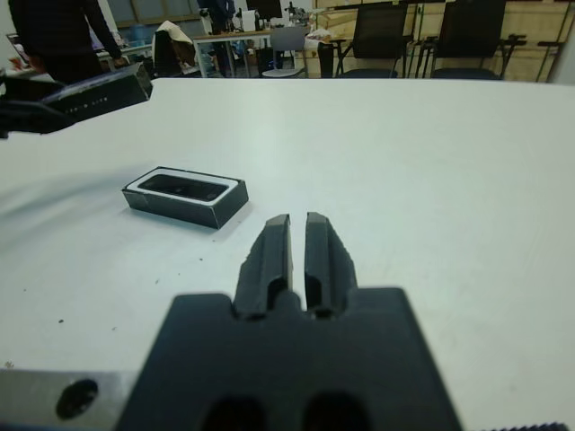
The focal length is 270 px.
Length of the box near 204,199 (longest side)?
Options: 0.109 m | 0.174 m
0.109 m
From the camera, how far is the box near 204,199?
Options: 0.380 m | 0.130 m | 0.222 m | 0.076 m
0.222 m
